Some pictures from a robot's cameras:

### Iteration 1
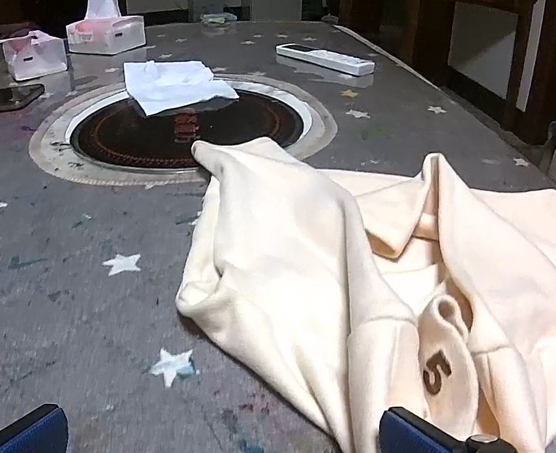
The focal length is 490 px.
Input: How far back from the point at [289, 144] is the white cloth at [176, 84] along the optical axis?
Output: 13.2 centimeters
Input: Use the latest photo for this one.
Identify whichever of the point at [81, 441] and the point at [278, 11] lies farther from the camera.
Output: The point at [278, 11]
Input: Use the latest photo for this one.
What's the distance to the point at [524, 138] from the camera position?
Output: 233.2 centimeters

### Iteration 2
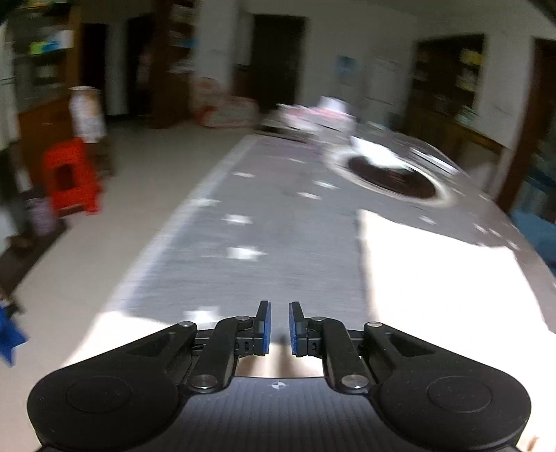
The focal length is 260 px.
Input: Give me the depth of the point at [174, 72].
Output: 287.9 centimeters

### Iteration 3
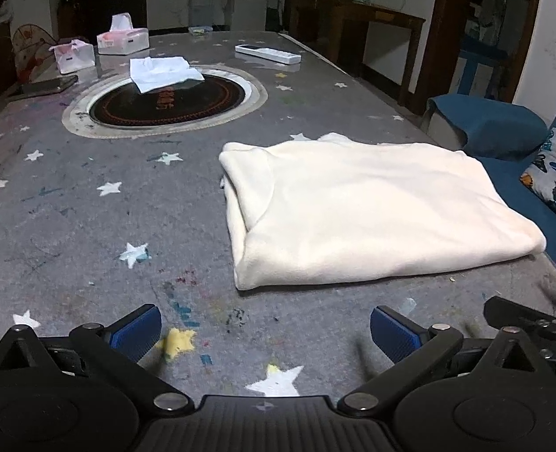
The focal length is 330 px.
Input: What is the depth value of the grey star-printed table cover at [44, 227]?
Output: 21.8 centimeters
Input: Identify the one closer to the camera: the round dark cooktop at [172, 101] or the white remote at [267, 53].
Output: The round dark cooktop
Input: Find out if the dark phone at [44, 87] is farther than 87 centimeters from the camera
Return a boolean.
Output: False
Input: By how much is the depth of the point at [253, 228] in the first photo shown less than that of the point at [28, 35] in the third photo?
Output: 212.7 centimeters
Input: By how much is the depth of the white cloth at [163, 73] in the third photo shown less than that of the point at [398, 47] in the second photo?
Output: 280.2 centimeters
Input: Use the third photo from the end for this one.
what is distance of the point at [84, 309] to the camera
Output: 24.7 centimeters
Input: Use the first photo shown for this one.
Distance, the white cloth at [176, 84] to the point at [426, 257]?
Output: 40.7 centimeters
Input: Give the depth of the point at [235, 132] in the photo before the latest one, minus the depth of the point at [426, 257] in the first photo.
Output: 272.0 centimeters
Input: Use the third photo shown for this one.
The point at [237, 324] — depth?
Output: 18.0 centimeters
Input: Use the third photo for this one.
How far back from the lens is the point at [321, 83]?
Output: 52.4 centimeters
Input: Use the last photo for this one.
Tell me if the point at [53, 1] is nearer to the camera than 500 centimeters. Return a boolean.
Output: True
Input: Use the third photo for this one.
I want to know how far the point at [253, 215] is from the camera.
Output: 21.4 centimeters
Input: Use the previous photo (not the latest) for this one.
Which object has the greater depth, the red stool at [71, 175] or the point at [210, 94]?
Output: The point at [210, 94]
